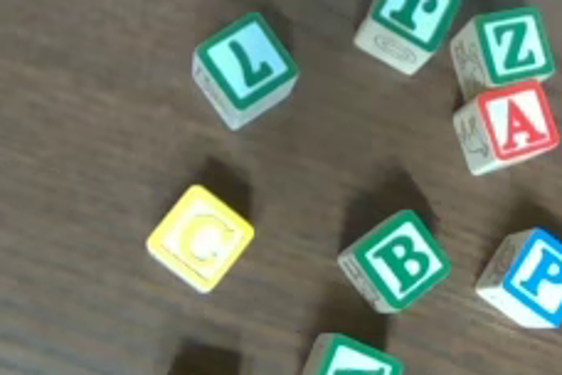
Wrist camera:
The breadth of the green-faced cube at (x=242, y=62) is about 4 cm.
